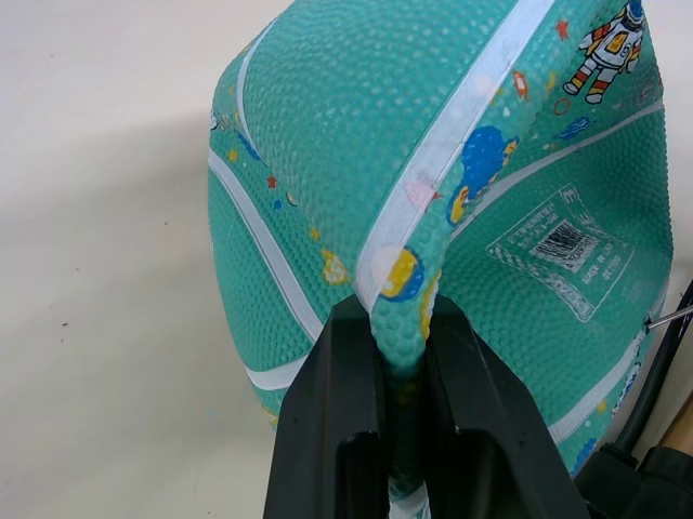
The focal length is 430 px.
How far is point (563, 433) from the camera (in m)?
0.11
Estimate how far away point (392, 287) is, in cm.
6.6
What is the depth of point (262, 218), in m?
0.12
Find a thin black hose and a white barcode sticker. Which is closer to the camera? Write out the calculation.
Thin black hose: pixel (633, 427), depth ≈ 20.9 cm
White barcode sticker: pixel (557, 243), depth ≈ 14.4 cm
Compare the depths: 14.4 < 20.9
Closer: white barcode sticker
